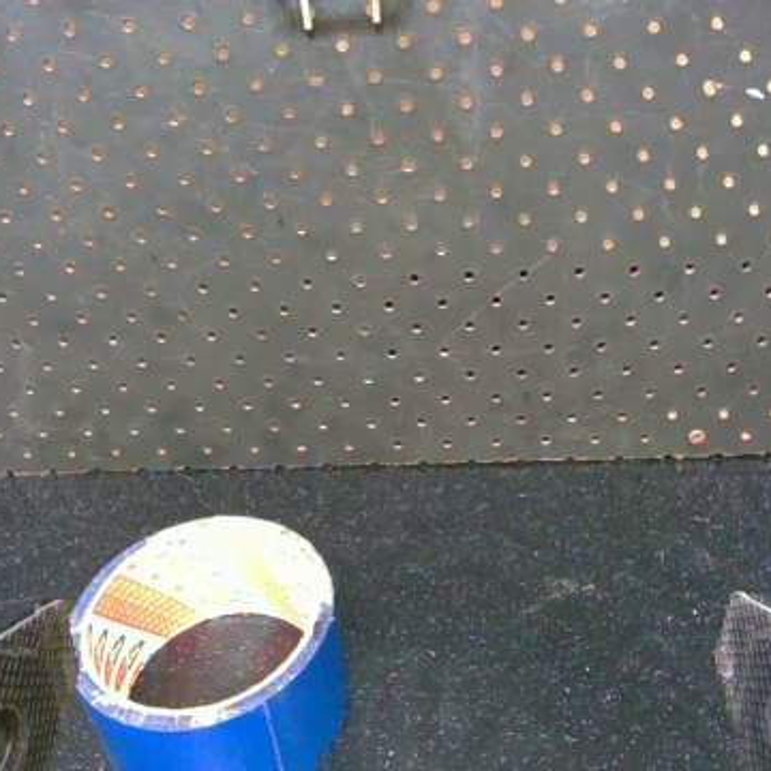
[request] If only the left half of the picture were kept, would the blue tape roll at x=268, y=729 be cropped out?
[reply] No.
[request] If each half of the frame held a separate inventory, which half's inventory, right or left, would contain the blue tape roll at x=268, y=729?
[reply] Left.
